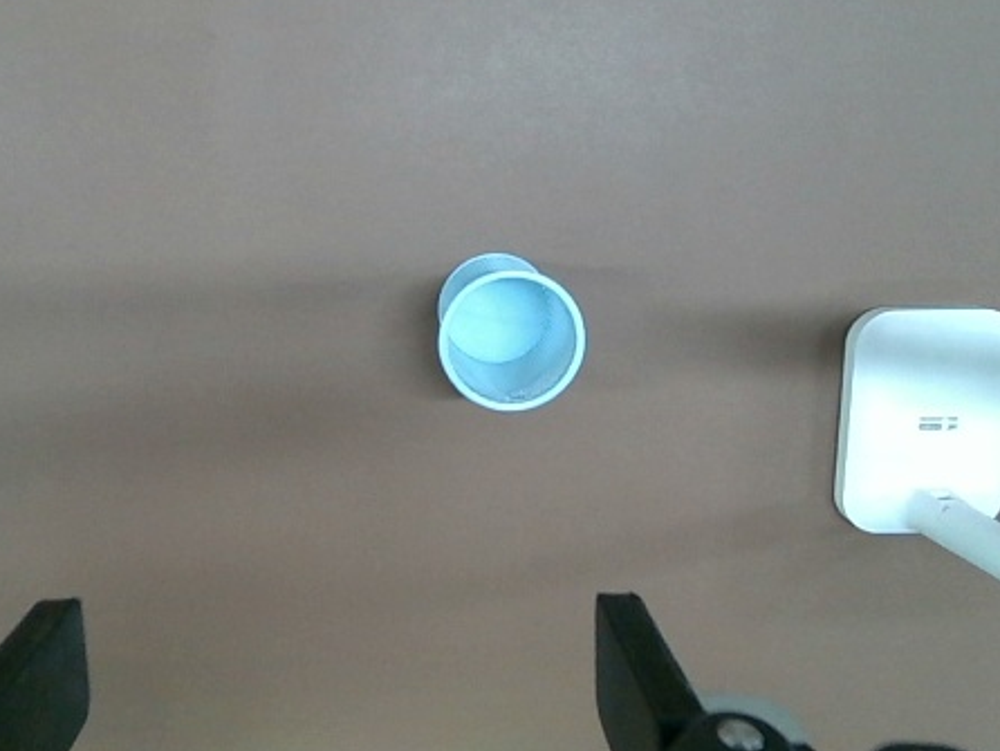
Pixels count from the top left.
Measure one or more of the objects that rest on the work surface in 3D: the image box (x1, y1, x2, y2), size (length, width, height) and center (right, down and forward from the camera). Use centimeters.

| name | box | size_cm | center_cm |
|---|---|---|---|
| light blue plastic cup | [437, 253, 585, 412] | [9.4, 8.9, 9.9] | [0.5, -3.4, 58.3] |

